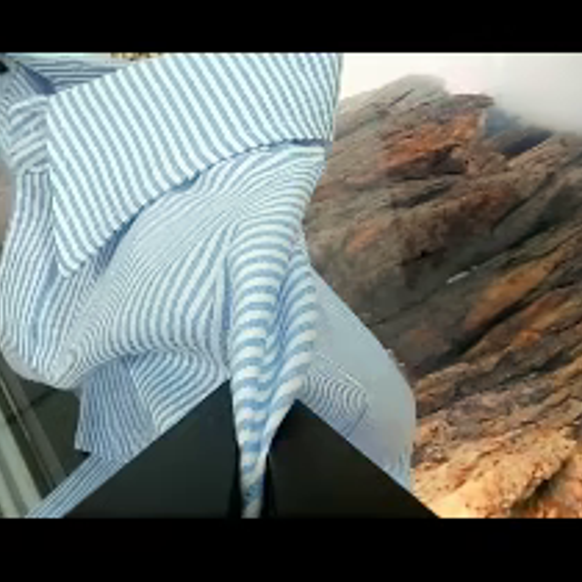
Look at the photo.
Query: How far do you reckon the point at (x=23, y=466) is from the point at (x=497, y=250)?
A. 48.5 cm B. 106.2 cm
Result: A. 48.5 cm
Query: How far do you reckon the point at (x=378, y=217) is from the point at (x=580, y=317)?
A. 51.6 cm B. 22.2 cm C. 33.9 cm
Result: B. 22.2 cm
Query: How far do you reckon the point at (x=48, y=461) is from the point at (x=505, y=464)?
A. 39.3 cm B. 28.0 cm C. 55.0 cm D. 20.0 cm
Result: A. 39.3 cm
Query: What distance is the point at (x=447, y=292) from the camera at?
A. 30.3 cm B. 15.6 cm C. 58.7 cm D. 8.0 cm
Result: C. 58.7 cm
Query: depth check: the point at (x=23, y=466) beyond the point at (x=505, y=464)?
A. No B. Yes
Result: B. Yes
Query: At what distance from the camera does the point at (x=378, y=217) appear?
A. 67.5 cm B. 6.7 cm C. 31.3 cm D. 14.5 cm
Result: A. 67.5 cm
